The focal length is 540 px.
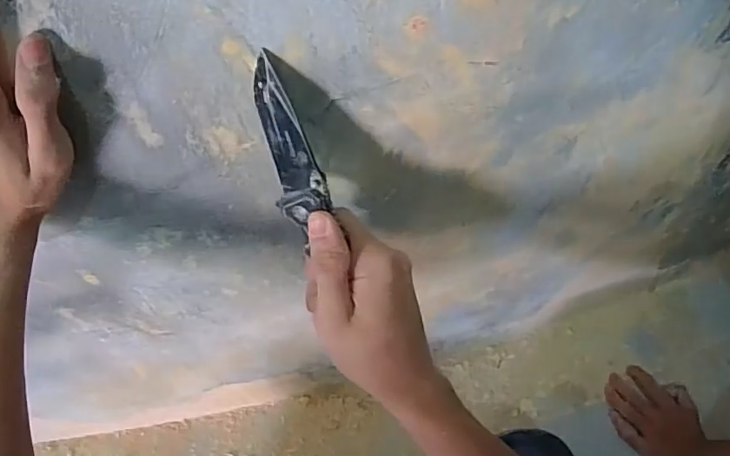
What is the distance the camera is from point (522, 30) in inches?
10.97

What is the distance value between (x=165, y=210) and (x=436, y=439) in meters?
0.22

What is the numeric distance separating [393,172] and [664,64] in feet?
0.70

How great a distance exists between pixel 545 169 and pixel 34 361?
1.629 feet

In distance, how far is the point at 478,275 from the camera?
0.53 metres

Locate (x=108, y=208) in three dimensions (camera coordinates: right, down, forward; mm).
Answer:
(-161, -13, 309)

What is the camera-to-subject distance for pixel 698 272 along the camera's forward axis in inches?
28.46

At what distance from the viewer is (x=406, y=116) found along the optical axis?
31.3cm

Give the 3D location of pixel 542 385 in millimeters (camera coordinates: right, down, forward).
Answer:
(242, 211, 675)

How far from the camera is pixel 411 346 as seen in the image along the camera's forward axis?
311 mm

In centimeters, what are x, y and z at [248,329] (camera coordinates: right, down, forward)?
(-10.9, 9.5, 48.8)

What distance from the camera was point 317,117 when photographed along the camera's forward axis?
0.976 feet

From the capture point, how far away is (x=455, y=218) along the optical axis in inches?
16.77

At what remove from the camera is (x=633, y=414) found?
0.63 metres

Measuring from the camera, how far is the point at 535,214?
455mm
